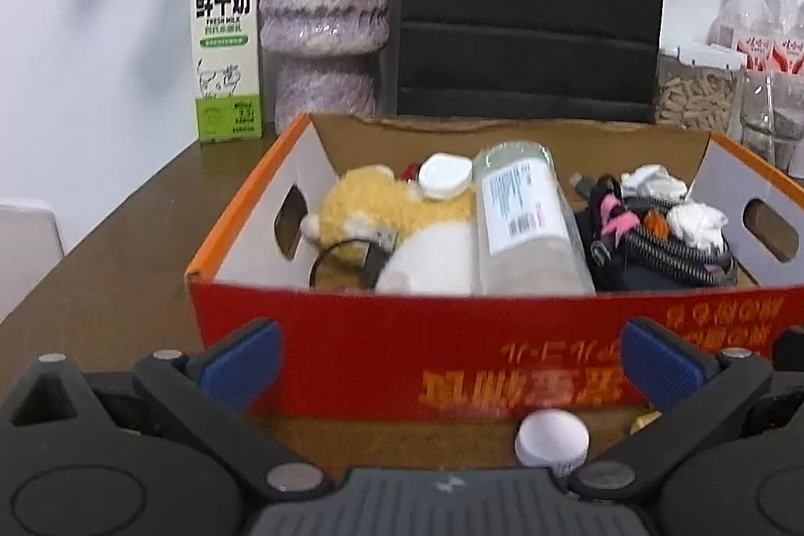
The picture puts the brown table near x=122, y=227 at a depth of 36 centimeters.
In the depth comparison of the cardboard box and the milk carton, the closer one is the cardboard box.
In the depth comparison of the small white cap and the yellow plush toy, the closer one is the small white cap.
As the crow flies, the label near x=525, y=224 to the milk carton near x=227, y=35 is 42 centimeters.
